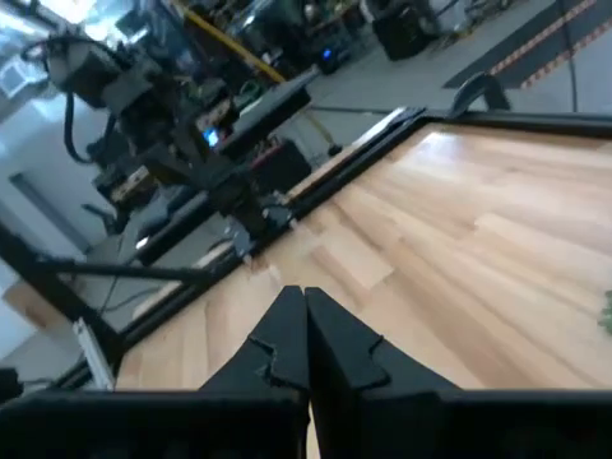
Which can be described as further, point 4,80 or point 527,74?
point 4,80

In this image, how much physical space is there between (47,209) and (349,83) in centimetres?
437.7

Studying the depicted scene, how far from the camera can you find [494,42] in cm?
382.8

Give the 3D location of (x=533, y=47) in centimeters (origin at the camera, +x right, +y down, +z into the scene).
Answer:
(166.9, -134.1, 320.6)

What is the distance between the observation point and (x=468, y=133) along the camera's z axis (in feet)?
2.180

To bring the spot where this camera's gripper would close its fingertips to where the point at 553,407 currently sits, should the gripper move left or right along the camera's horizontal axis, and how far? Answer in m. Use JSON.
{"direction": "right", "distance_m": 0.021}

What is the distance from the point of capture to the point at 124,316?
0.840 metres

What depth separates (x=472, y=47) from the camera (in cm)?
406.2

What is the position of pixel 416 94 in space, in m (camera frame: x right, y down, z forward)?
(1.006, -1.241, 3.925)

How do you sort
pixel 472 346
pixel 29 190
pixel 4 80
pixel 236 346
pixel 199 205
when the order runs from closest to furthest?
pixel 472 346 < pixel 236 346 < pixel 199 205 < pixel 4 80 < pixel 29 190

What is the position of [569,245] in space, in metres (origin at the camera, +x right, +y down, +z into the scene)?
(0.229, 0.014, 0.382)

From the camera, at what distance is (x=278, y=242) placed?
0.755 metres

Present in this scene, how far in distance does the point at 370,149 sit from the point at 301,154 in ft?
9.180

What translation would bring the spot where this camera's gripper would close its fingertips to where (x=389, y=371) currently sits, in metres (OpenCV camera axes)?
(0.013, 0.002, -0.046)

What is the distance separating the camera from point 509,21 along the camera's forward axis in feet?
13.385

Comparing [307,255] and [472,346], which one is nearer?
[472,346]

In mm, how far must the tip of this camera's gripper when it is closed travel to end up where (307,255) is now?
540

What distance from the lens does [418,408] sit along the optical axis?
1.79 inches

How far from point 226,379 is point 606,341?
328 millimetres

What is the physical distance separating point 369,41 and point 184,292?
6.480 metres

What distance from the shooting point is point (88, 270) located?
2.316 ft

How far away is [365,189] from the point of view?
72.5cm

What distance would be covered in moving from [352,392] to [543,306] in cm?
33.8

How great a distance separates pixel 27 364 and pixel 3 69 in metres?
3.281

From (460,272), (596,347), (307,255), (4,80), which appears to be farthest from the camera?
(4,80)

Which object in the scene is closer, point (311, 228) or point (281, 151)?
point (311, 228)

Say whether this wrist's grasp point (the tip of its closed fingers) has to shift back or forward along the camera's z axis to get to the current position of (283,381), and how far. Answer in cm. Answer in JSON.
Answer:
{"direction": "back", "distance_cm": 5.0}
